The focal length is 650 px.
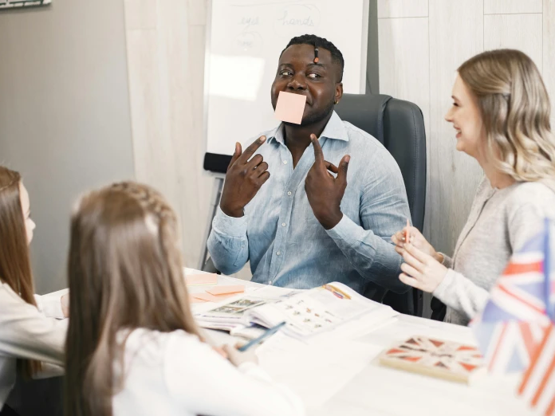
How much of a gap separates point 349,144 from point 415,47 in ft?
2.12

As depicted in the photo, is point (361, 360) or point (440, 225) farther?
point (440, 225)

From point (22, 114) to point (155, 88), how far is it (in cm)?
118

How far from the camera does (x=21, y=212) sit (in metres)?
1.35

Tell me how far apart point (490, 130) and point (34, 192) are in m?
3.18

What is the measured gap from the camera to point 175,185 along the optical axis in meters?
3.25

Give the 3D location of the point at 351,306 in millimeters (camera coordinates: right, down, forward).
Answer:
(169, 226, 1494)

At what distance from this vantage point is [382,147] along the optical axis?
1930 mm

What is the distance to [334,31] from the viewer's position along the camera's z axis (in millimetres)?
2399

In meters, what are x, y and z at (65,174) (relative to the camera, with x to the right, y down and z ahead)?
(-1.20, -0.19, 3.73)

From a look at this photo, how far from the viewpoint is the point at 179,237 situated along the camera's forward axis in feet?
3.49

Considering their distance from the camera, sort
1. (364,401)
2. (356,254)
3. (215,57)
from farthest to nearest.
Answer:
(215,57), (356,254), (364,401)

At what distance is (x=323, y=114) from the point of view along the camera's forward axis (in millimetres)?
1917

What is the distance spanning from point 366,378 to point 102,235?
1.75 feet

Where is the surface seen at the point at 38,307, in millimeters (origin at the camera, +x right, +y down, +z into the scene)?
(-570, 237, 1567)

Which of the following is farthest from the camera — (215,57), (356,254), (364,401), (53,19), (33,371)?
(53,19)

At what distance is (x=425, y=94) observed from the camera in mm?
2376

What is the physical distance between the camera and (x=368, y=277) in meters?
1.82

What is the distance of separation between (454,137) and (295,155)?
2.25 feet

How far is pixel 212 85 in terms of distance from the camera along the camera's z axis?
2818 millimetres

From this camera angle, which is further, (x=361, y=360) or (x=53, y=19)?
(x=53, y=19)

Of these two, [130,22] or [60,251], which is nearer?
[130,22]

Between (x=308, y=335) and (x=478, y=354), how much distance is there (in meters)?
0.34
